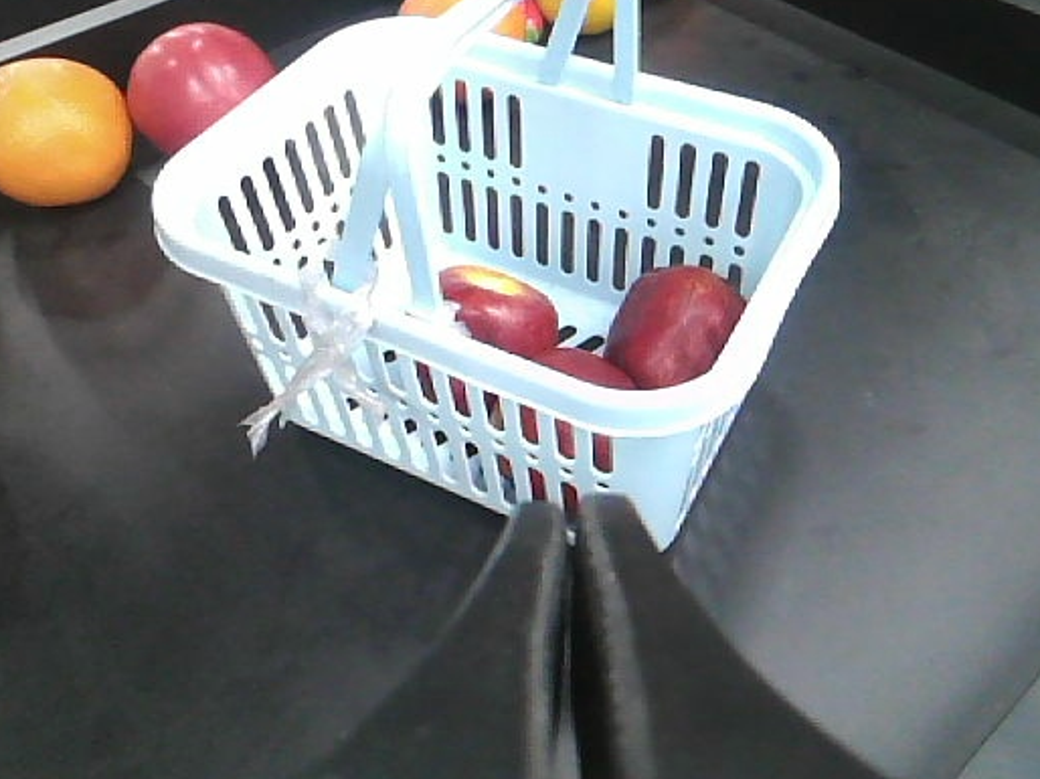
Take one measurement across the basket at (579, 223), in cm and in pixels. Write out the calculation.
True size ≈ 26.5 cm
Opposite edges: (316, 432), (740, 97)
Size in pixels = √((740 - 316)² + (432 - 97)²) = 540 px
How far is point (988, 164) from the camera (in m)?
0.674
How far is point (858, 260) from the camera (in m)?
0.611
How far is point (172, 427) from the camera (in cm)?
53.1
